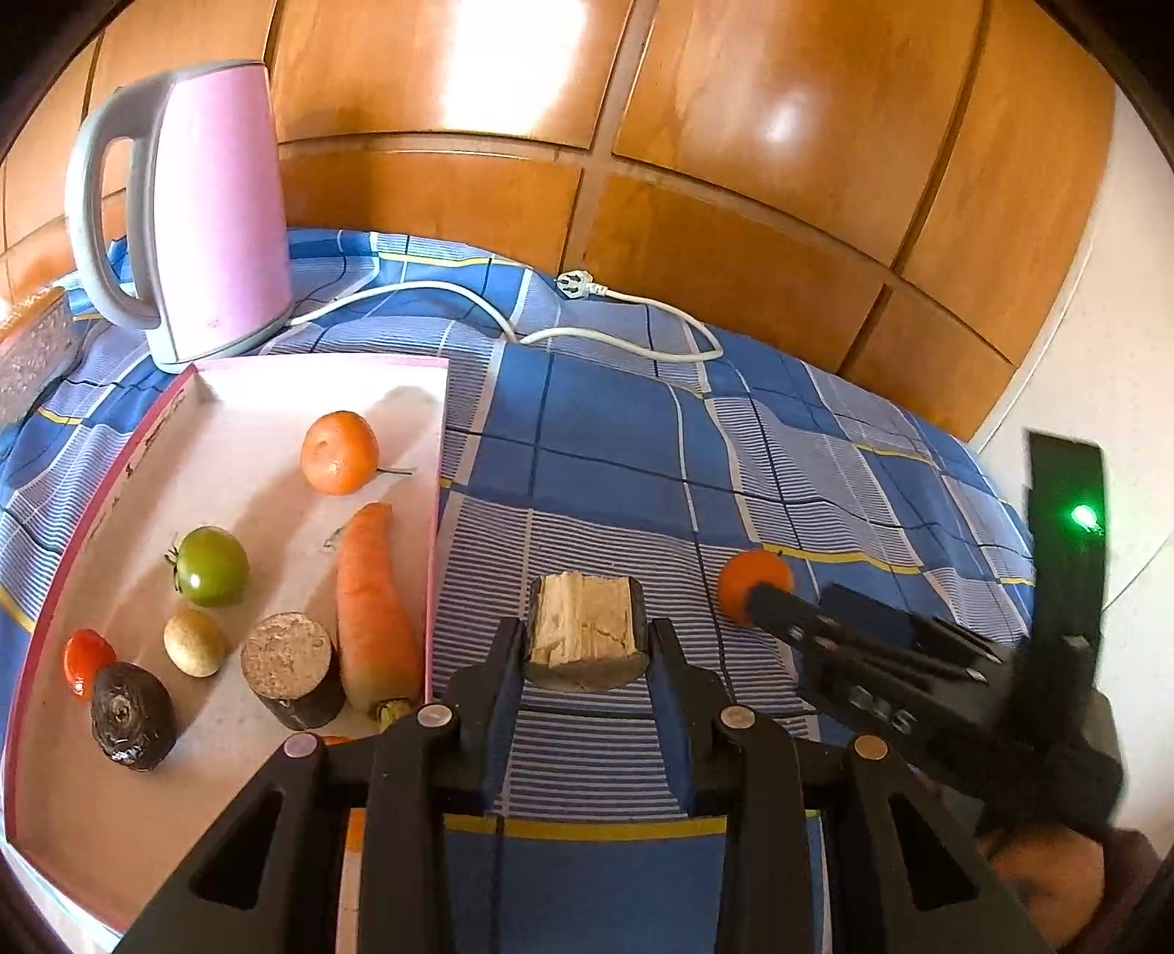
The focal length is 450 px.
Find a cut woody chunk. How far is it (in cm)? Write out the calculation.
Pixel: (585, 630)
Endpoints: (528, 629), (646, 635)
Size in pixels = √((646 - 528)² + (635 - 629)²) = 118 px
Actual size ≈ 2.9 cm
Depth = focal length × actual size / size in pixels = 450 × 2.9 / 118 = 11.1 cm
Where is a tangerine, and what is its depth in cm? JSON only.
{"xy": [338, 452], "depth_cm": 18.1}
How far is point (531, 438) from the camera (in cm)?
27.0
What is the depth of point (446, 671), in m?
0.160
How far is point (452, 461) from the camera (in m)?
0.239
